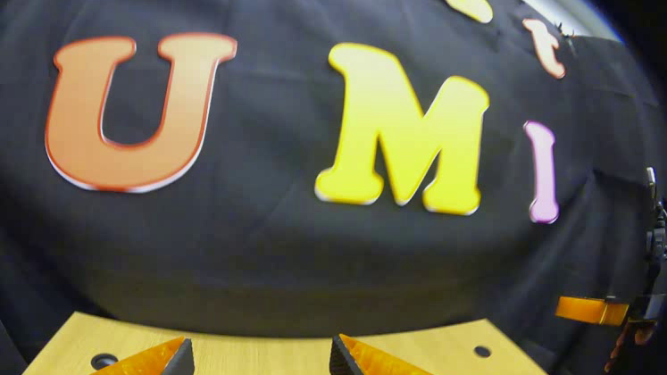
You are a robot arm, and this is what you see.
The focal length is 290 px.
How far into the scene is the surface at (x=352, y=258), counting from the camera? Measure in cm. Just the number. 48.9
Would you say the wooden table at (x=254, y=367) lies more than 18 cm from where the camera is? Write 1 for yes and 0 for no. 1
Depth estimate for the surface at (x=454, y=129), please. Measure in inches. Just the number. 20.3
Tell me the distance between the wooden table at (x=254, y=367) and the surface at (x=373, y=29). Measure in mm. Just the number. 751
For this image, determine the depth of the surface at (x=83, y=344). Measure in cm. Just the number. 31.8
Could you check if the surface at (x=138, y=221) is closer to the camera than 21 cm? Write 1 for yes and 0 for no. 0
